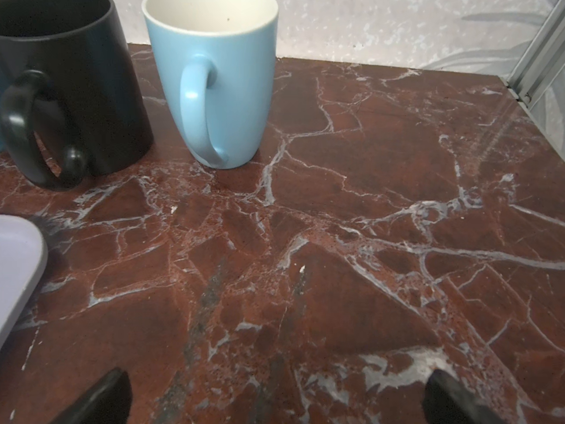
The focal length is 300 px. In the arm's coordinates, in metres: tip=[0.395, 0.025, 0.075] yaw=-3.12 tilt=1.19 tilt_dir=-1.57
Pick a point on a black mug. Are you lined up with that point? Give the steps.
Black mug: pixel (43, 14)
Going straight down, the gripper lands at: (262, 420)
Gap right in the picture ≈ -0.159 m
Gap up in the picture ≈ 0.212 m
Picture right, in the arm's axes = (cos(yaw), sin(yaw)) = (cos(-3.12), sin(-3.12)) = (-1.000, -0.022)
Picture up, in the arm's axes = (-sin(yaw), cos(yaw)) = (0.022, -1.000)
Move = gap right · picture right + gap up · picture up = -0.159 · (-1.000, -0.022) + 0.212 · (0.022, -1.000) = (0.164, -0.209) m
Target = tip + move = (0.395, 0.025) + (0.164, -0.209) = (0.559, -0.184) m
Distance to move = √(0.164² + (-0.209)²) = 0.266 m
Lined up (within 0.02 m)? 0.266 ≥ 0.02, so no
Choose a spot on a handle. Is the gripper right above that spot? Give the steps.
Handle: pixel (32, 82)
Going straight down, the gripper lands at: (262, 420)
Gap right in the picture ≈ -0.134 m
Gap up in the picture ≈ 0.139 m
Picture right, in the arm's axes = (cos(yaw), sin(yaw)) = (cos(-3.12), sin(-3.12)) = (-1.000, -0.022)
Picture up, in the arm's axes = (-sin(yaw), cos(yaw)) = (0.022, -1.000)
Move = gap right · picture right + gap up · picture up = -0.134 · (-1.000, -0.022) + 0.139 · (0.022, -1.000) = (0.137, -0.136) m
Target = tip + move = (0.395, 0.025) + (0.137, -0.136) = (0.532, -0.111) m
Distance to move = √(0.137² + (-0.136)²) = 0.193 m
Lined up (within 0.02 m)? 0.193 ≥ 0.02, so no
